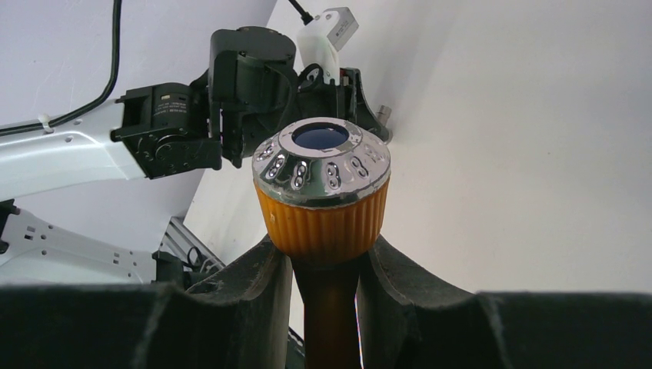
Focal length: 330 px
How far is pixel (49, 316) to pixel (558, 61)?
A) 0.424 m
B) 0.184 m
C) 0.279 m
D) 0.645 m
A)

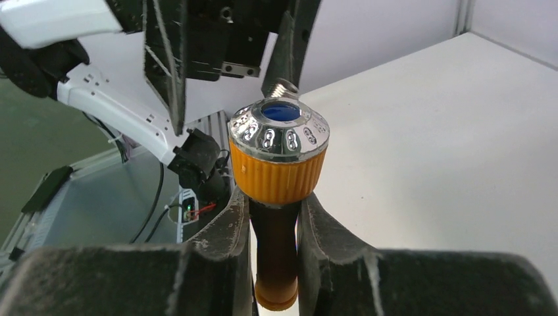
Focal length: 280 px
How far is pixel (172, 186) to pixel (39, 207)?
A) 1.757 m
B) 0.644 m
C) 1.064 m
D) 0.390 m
D)

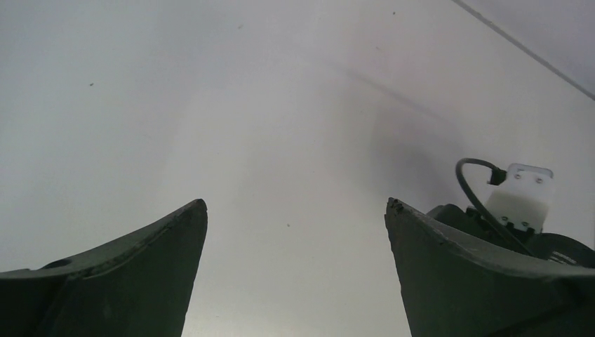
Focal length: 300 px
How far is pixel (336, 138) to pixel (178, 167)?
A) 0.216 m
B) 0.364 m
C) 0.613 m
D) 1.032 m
A)

